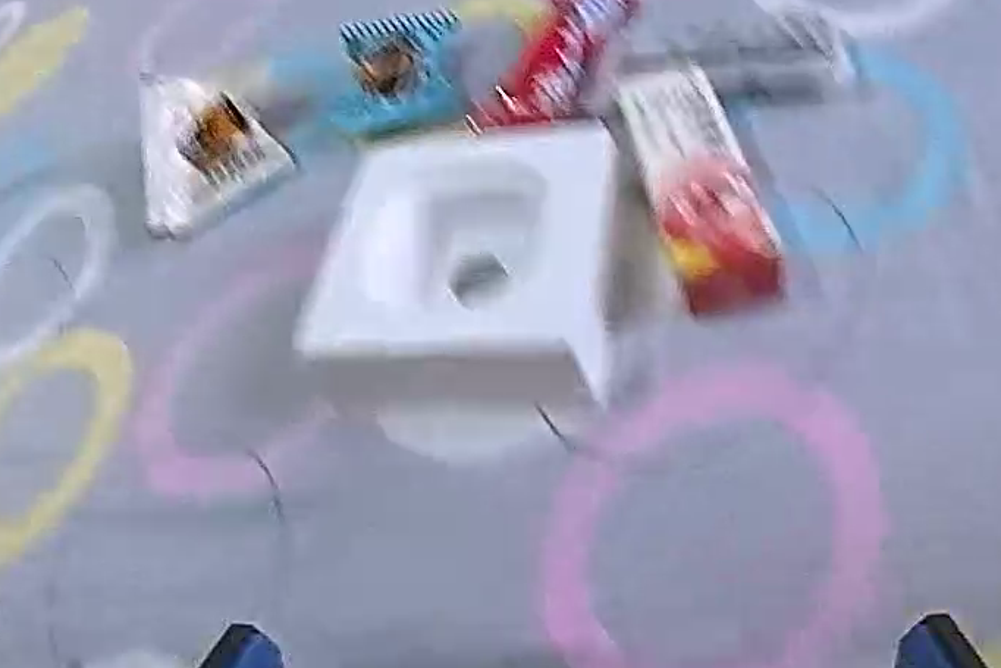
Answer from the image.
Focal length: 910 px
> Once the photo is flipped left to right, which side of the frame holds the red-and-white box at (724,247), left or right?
left
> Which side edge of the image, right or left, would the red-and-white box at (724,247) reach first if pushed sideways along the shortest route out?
right
